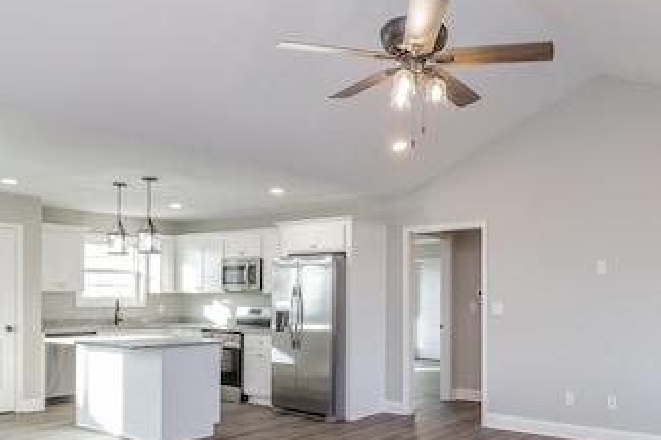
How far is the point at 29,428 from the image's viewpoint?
6.33 m

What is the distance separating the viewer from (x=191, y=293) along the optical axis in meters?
9.49

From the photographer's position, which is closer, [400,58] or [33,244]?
[400,58]

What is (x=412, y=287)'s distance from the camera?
22.5ft

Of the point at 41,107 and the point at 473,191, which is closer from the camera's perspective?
the point at 41,107

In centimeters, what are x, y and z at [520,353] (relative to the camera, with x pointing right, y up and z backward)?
(186, -130, -572)

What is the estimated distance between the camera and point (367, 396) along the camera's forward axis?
6.64 metres

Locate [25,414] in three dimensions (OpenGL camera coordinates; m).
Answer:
(-3.34, -2.19, -7.12)

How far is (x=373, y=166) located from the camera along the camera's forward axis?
611cm

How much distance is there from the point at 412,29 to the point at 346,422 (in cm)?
479

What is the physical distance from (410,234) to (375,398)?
74.0 inches

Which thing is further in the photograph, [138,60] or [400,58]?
[138,60]

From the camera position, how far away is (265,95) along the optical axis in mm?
4515

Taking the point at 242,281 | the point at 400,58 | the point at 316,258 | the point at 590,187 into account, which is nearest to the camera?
the point at 400,58

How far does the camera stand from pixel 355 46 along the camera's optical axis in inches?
162

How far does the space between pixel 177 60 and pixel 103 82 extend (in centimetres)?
48

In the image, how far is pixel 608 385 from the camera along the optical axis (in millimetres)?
5100

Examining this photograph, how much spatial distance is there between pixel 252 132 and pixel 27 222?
388 cm

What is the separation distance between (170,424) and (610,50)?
4777 mm

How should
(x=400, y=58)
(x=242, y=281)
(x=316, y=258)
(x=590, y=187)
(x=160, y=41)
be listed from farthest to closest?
(x=242, y=281)
(x=316, y=258)
(x=590, y=187)
(x=160, y=41)
(x=400, y=58)

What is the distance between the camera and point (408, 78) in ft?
8.93

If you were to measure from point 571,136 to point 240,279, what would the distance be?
4635mm

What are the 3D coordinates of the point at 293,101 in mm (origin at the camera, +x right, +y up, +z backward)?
(-242, 845, -4680)
